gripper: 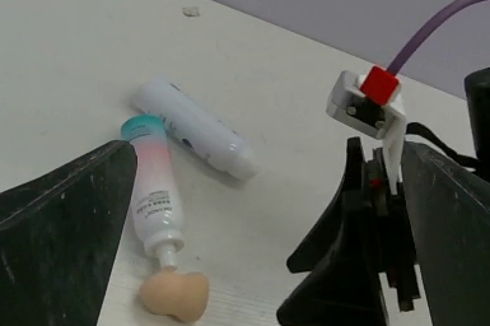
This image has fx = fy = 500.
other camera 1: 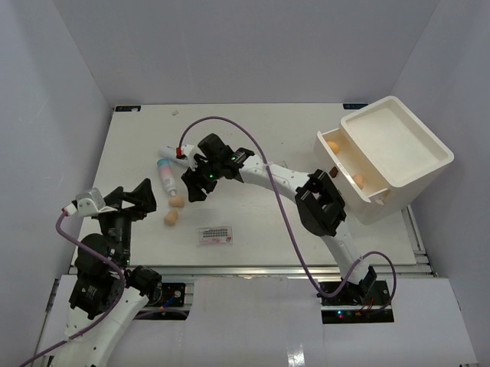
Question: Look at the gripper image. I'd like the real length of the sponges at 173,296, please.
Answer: Approx. 5.7 cm

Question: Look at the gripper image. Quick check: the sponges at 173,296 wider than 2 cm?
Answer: Yes

